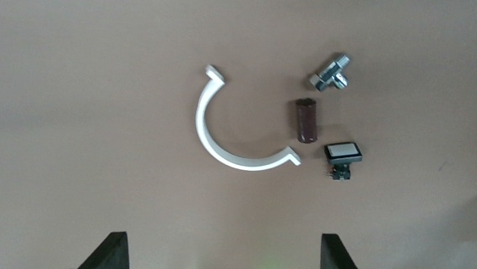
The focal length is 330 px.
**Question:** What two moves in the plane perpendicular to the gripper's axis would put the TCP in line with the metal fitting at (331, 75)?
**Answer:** 12.8 cm right, then 10.8 cm up.

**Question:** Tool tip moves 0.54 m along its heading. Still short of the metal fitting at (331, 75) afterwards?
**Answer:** No.

